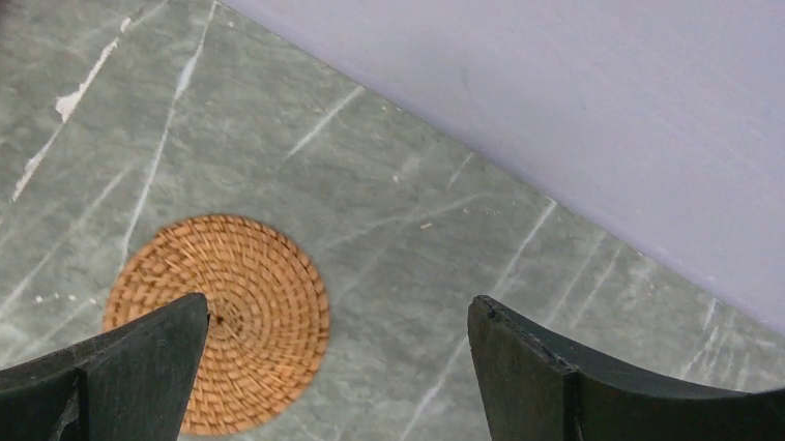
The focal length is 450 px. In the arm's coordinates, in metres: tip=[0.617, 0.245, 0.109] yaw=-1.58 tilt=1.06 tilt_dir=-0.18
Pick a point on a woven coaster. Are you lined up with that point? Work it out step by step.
Woven coaster: at (222, 256)
Spot straight below the gripper: (293, 309)
Gap right in the image: about -0.036 m
Gap up in the image: about 0.027 m
Image right, in the arm's axes = (cos(yaw), sin(yaw)) = (cos(-1.58), sin(-1.58)) = (-0.009, -1.000)
Image up, in the arm's axes = (-sin(yaw), cos(yaw)) = (1.000, -0.009)
Move = gap right * image right + gap up * image up = -0.036 * (-0.009, -1.000) + 0.027 * (1.000, -0.009) = (0.027, 0.036) m
Goal = tip + move = (0.617, 0.245) + (0.027, 0.036) = (0.644, 0.281) m
Distance to move = sqrt(0.027^2 + 0.036^2) = 0.045 m
Lined up (within 0.02 m)? 0.045 >= 0.02, so no
